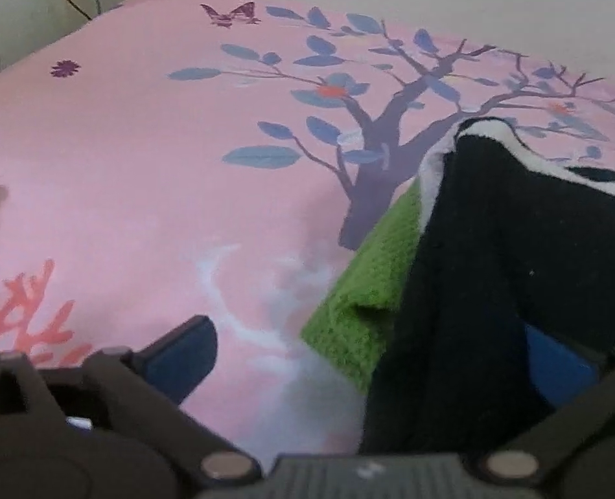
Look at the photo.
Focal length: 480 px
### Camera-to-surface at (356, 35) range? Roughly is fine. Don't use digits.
Four hundred eighty-three millimetres

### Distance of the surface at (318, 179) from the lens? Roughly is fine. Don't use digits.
Two hundred seventy-two millimetres

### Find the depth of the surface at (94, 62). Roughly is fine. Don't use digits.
Three hundred fifty-two millimetres

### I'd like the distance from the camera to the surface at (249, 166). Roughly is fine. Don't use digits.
Two hundred seventy-three millimetres

